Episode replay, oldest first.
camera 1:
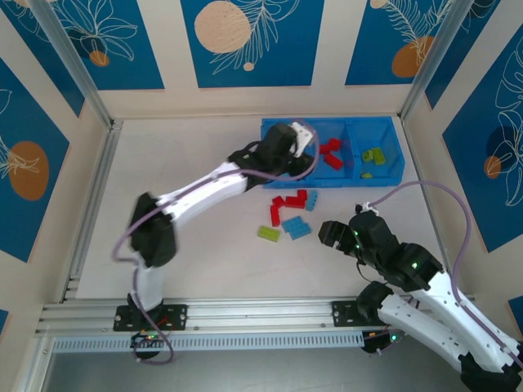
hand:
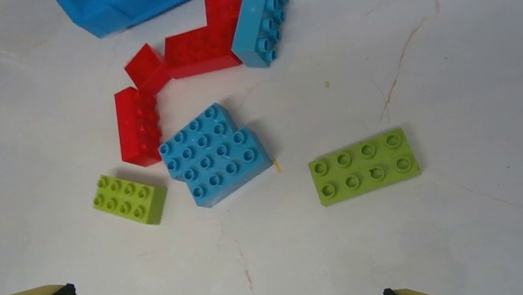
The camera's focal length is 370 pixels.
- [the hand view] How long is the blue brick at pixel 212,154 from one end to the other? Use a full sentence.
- End to end, the blue brick at pixel 212,154 spans about 2.5 in.
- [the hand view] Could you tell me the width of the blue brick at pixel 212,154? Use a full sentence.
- For the blue brick at pixel 212,154, the width is 1.3 in.
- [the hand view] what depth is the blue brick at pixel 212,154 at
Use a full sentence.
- The distance from the camera to the blue brick at pixel 212,154 comes out to 10.9 in.
